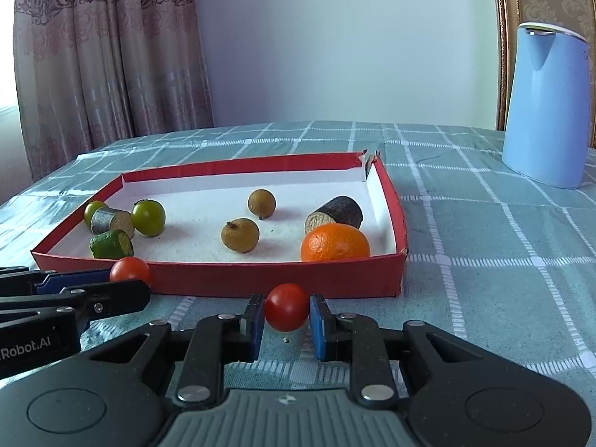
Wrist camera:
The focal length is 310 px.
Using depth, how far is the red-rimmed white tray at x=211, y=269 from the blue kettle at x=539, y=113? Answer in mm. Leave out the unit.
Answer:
454
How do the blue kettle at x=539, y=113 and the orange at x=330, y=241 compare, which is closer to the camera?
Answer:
orange
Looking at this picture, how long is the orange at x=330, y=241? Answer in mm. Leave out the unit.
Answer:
42
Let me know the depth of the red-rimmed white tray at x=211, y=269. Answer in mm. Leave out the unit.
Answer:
189
